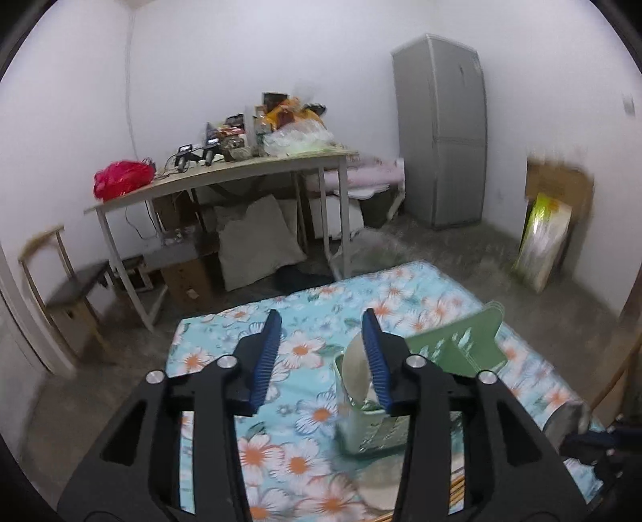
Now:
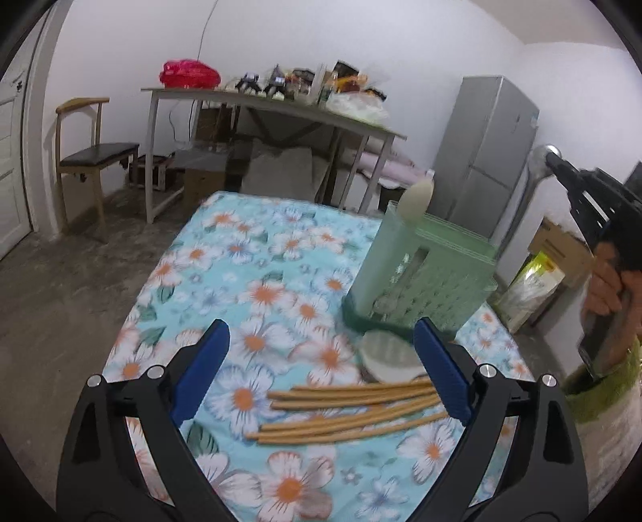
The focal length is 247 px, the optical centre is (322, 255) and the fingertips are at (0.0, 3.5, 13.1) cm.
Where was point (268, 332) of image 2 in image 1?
[265, 501]
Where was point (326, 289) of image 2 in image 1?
[313, 425]
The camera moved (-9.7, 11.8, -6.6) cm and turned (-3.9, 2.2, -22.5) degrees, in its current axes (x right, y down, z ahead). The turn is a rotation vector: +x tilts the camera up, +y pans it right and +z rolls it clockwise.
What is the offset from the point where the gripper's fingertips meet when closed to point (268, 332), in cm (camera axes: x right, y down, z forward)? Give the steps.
Match in image 1: (265, 501)
Lens distortion: too large to triangulate
Depth ≈ 22.3 cm
Right of the camera ≈ -5.2 cm
Down from the camera ≈ 7.3 cm
From the fingertips = (right, down, depth) - fingertips = (-5.2, 7.3, 22.3) - (0.0, 3.5, 13.1) = (-5.2, 3.8, 9.2) cm
Between the fingers? no
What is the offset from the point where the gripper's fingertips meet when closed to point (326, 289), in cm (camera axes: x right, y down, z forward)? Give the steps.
Match in image 1: (313, 425)
Lens distortion: too large to triangulate
Depth ≈ 31.2 cm
Right of the camera = (x - centre x) · depth / focal length = (326 - 322) · 31.2 / 247 = 0.5 cm
Down from the camera = (y - centre y) · depth / focal length = (289 - 255) · 31.2 / 247 = 4.3 cm
From the fingertips = (right, down, depth) - fingertips = (0.5, 4.3, 31.2) - (0.0, 3.5, 13.1) = (0.5, 0.8, 18.1) cm
Between the fingers? no
